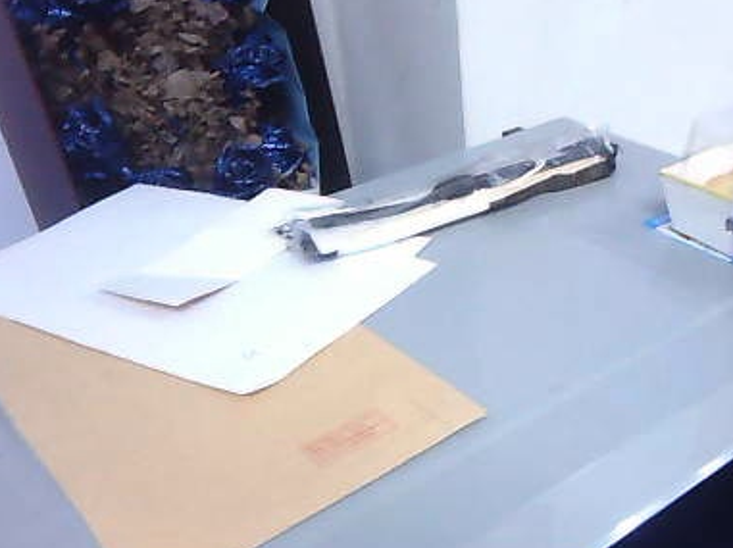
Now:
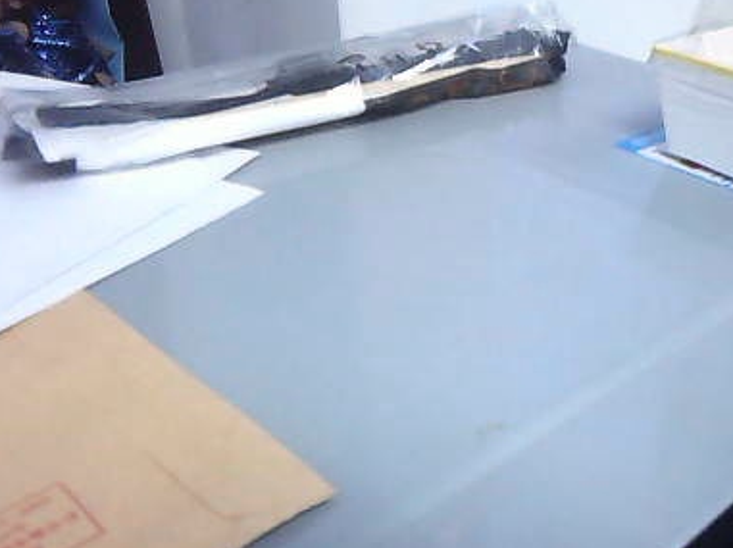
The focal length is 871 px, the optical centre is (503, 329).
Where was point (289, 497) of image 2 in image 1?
[469, 415]
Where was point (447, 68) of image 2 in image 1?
[538, 176]
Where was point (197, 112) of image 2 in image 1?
[395, 214]
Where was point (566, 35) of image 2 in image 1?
[616, 146]
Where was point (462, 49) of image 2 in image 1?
[548, 163]
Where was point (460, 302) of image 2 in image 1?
[545, 326]
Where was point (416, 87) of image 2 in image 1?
[519, 191]
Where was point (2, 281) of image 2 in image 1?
[320, 319]
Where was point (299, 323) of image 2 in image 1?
[464, 338]
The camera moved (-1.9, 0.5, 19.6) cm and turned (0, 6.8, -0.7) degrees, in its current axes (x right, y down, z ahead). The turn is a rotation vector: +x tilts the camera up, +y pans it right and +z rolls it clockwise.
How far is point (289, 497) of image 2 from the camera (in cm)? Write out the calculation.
Match in image 1: (469, 415)
Lens distortion: small
Corrected for the turn = (469, 415) rotated by (0, -6.8, 0.7) degrees = (363, 415)
Shift in y = 415 - 497 = -82 px
Pixels from centre = 415 - 329 = 86 px
Depth = (focal length * move down - pixels from centre * move ahead) / shift = (871 * 0.5 - 86 * 19.6) / (-82) = (435.5 - 1685.6) / (-82) = -1250.1 / (-82) = 15.2 cm
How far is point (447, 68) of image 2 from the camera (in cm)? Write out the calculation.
Match in image 1: (538, 176)
Lens distortion: small
Corrected for the turn = (538, 176) rotated by (0, -6.8, 0.7) degrees = (436, 175)
Shift in y = 175 - 68 = 107 px
Pixels from centre = 175 - 329 = -154 px
Depth = (focal length * move down - pixels from centre * move ahead) / shift = (871 * 0.5 - (-154) * 19.6) / 107 = (435.5 - (-3018.4)) / 107 = 3453.9 / 107 = 32.3 cm
